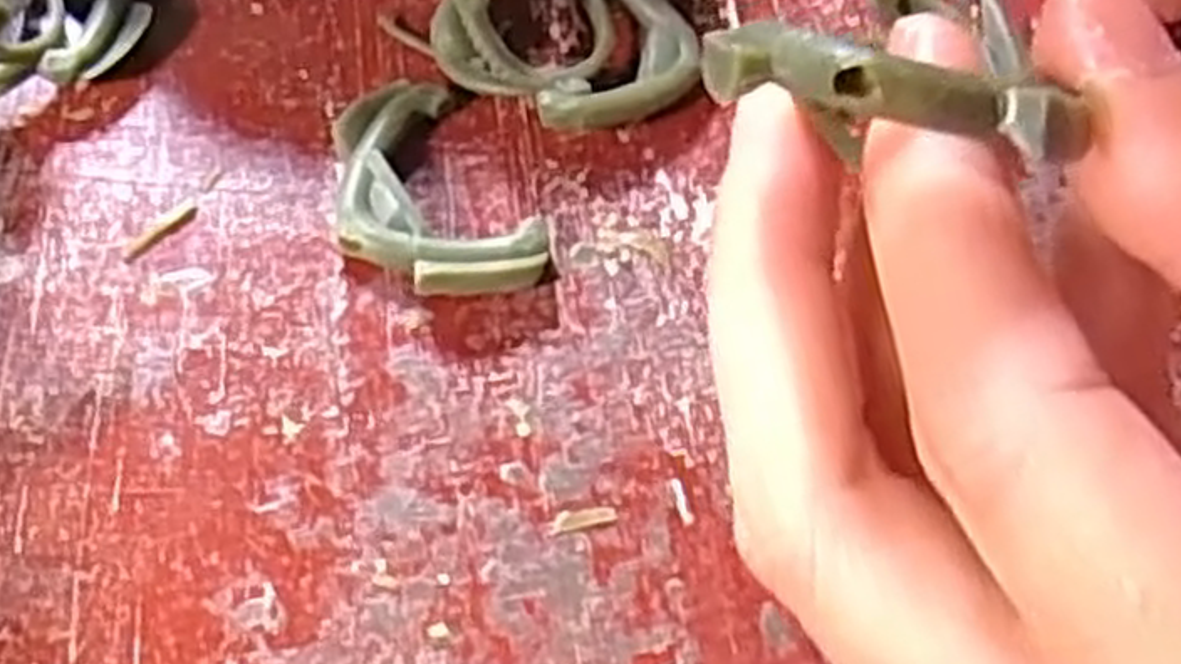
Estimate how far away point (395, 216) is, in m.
0.172
